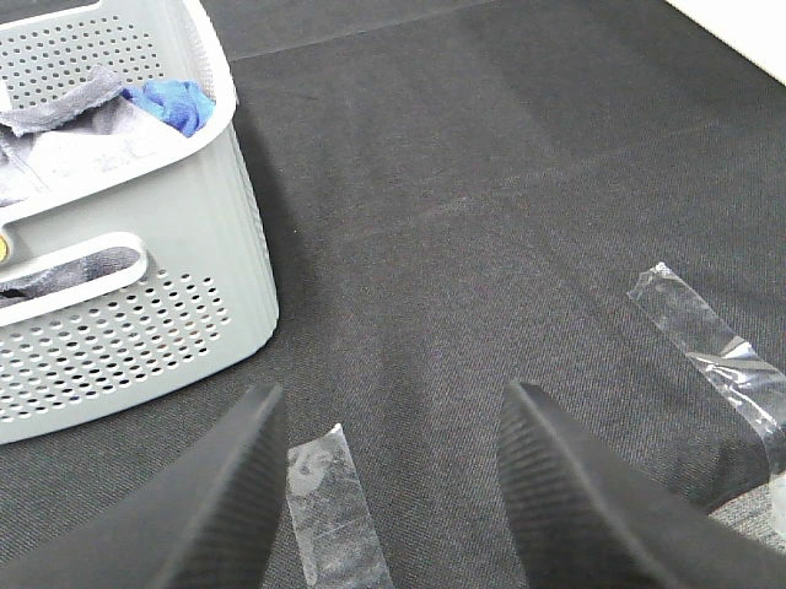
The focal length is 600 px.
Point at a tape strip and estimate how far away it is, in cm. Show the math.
Pixel: (339, 546)
Edge pixels: (295, 529), (366, 506)
Apparent size = √((366 - 295)² + (529 - 506)²) = 75 px
Real size ≈ 4.4 cm
Depth = focal length · real size / apparent size = 600 · 4.4 / 75 = 35.2 cm
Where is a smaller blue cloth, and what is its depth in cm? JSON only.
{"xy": [176, 103], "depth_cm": 50.2}
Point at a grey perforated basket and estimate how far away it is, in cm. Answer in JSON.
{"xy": [105, 346], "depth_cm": 36.3}
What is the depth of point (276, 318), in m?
0.456
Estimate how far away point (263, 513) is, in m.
0.102
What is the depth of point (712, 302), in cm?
45.5
